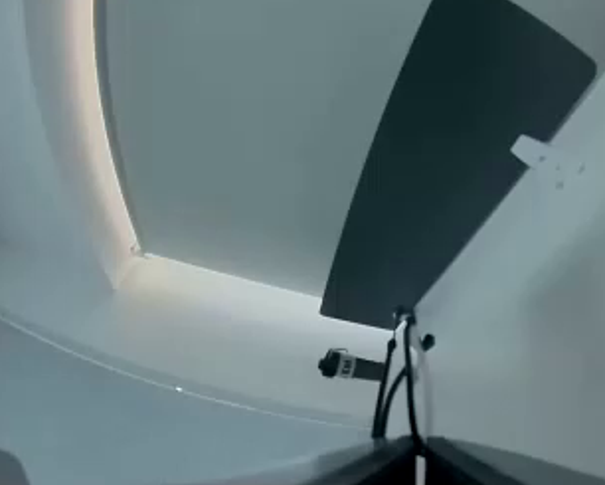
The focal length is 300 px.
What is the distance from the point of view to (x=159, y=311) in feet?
3.73

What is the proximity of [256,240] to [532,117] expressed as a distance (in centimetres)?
83.2

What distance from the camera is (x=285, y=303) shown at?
1167 millimetres

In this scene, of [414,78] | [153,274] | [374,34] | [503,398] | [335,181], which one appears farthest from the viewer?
[153,274]

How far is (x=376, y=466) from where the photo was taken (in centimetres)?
6.9

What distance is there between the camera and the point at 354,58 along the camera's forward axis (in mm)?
536

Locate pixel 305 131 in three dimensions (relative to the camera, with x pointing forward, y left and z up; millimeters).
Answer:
(679, 2, 245)

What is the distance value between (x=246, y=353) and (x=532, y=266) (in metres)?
0.97

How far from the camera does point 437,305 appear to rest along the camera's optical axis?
0.62 meters

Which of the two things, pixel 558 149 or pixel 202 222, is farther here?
pixel 202 222

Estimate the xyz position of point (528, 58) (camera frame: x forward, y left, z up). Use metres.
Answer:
(0.287, -0.263, 0.256)

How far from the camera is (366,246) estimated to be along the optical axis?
0.63 meters

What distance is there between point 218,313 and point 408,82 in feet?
3.29

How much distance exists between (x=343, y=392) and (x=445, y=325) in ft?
1.87

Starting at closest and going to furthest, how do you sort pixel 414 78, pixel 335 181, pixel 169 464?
pixel 414 78 < pixel 335 181 < pixel 169 464

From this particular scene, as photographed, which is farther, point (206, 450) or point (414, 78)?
point (206, 450)

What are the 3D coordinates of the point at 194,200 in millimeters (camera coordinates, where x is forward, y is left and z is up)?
(942, 321, 124)

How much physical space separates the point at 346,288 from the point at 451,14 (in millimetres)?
608

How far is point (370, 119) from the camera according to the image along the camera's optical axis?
609 millimetres

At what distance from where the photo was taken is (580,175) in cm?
26.9

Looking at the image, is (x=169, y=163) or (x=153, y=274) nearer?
(x=169, y=163)

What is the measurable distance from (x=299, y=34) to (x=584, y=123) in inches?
20.09

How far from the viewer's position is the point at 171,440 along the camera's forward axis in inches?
34.61
